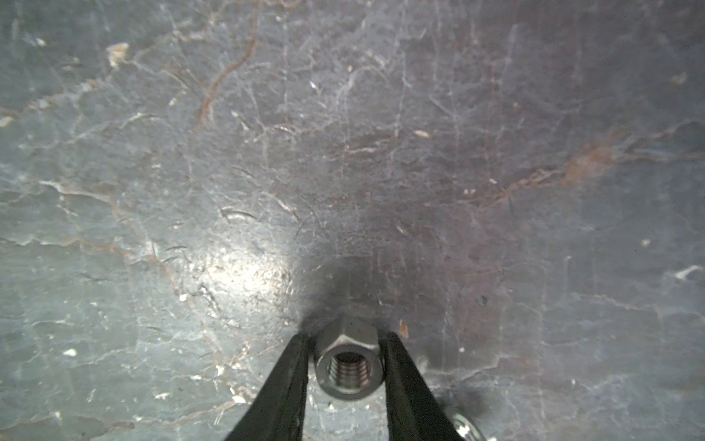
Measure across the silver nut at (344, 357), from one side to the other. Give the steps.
Physical span ~ 2.3 cm
Edges: (315, 363), (379, 352)
Span in the image = sqrt((379 - 315)**2 + (363 - 352)**2) = 65 px
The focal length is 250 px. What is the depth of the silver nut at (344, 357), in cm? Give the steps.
Distance from the camera = focal length * physical span / span in the image = 250 * 2.3 / 65 = 8.8 cm
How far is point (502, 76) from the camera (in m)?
0.075
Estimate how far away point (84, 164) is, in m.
0.084
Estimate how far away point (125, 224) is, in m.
0.089
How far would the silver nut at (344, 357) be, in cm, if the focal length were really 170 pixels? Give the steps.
Distance from the camera = focal length * physical span / span in the image = 170 * 2.3 / 65 = 6.0 cm
